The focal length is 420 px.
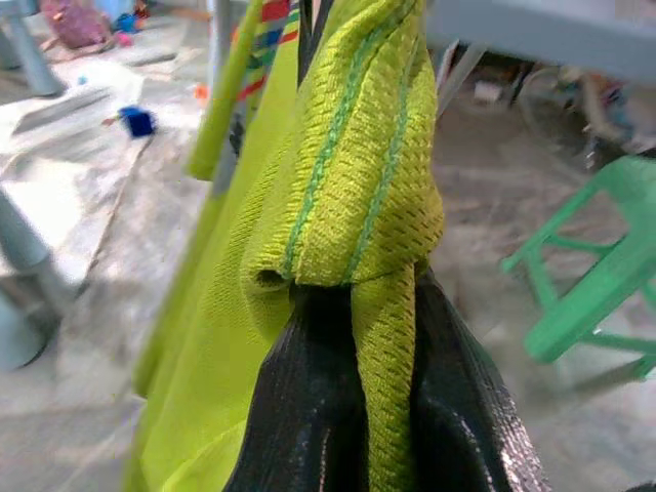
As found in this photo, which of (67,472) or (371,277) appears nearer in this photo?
(371,277)

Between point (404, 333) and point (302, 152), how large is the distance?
0.031 meters

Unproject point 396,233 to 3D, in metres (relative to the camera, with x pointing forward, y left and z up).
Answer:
(0.061, -0.010, 0.001)

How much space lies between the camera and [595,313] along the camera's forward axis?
92.3 centimetres

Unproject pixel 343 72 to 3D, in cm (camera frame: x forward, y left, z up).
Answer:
(6.2, -0.2, 2.5)

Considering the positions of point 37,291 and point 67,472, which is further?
point 37,291

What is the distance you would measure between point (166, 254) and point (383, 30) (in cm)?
108.5

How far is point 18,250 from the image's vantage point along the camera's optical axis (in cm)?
91.9

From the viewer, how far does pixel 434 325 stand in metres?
0.065

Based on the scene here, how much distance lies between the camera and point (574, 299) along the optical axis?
96.9 centimetres

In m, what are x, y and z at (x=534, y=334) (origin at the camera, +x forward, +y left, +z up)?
(1.056, -0.522, -0.242)

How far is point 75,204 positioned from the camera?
43.58 inches

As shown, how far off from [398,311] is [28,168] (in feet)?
4.629

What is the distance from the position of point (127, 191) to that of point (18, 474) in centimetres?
71.1

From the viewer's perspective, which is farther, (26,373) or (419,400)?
(26,373)

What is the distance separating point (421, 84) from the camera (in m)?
0.065

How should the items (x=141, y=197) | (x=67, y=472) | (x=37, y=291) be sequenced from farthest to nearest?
1. (x=141, y=197)
2. (x=37, y=291)
3. (x=67, y=472)

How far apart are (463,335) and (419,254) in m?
0.015

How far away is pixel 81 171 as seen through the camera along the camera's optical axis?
3.917 feet

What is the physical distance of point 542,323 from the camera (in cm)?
104.0

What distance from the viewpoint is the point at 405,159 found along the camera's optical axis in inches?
2.39

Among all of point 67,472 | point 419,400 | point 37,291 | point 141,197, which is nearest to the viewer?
point 419,400
